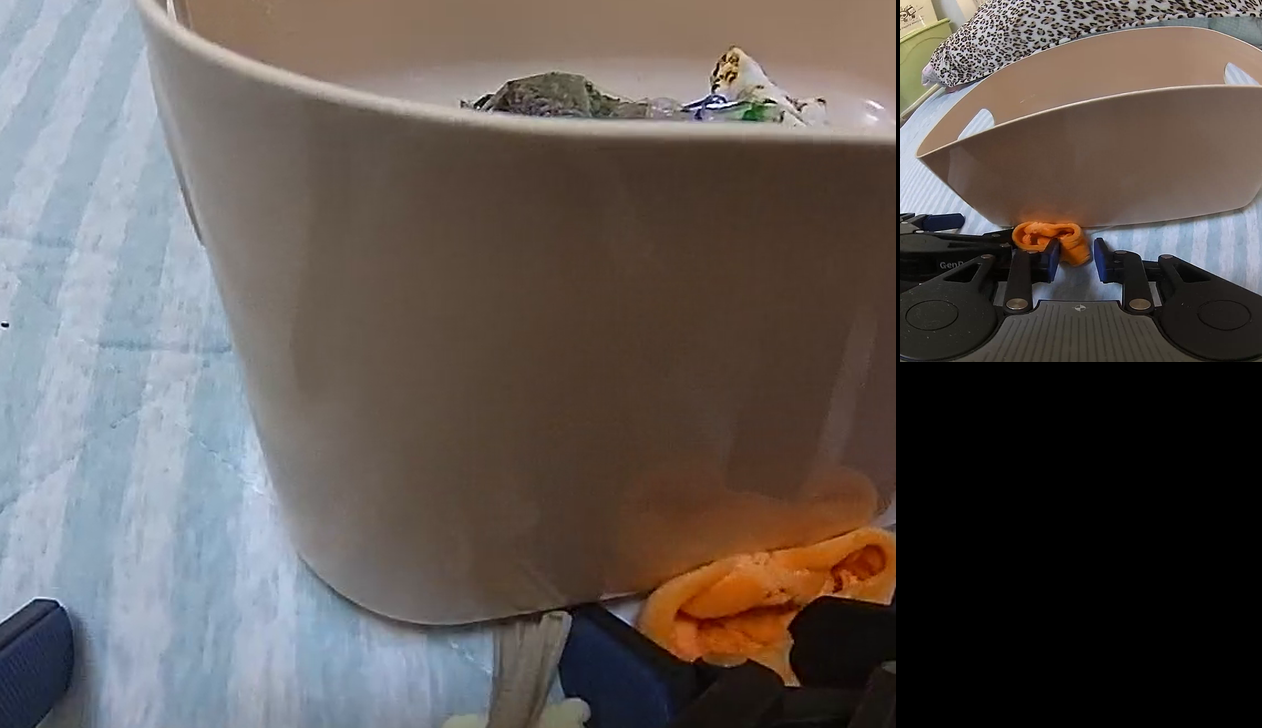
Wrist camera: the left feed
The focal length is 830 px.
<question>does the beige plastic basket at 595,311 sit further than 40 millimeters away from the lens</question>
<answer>yes</answer>
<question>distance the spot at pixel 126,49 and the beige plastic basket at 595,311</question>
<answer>253 millimeters</answer>
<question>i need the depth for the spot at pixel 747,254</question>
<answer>73 millimeters</answer>
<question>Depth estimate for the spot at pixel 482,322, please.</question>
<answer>78 millimeters</answer>
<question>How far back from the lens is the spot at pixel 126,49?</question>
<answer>266 millimeters</answer>
